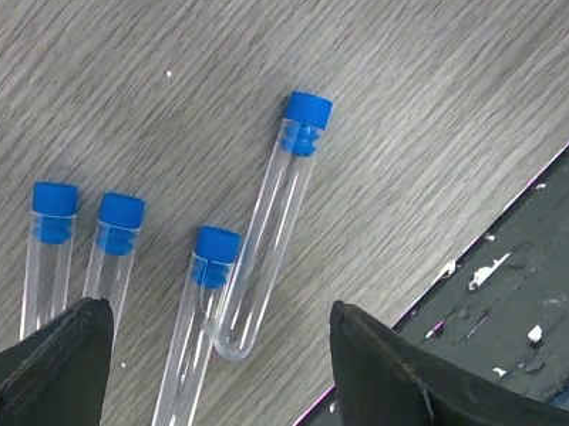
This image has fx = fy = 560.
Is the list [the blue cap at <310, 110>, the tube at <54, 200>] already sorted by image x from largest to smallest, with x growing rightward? Yes.
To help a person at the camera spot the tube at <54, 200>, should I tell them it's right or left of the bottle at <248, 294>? Left.
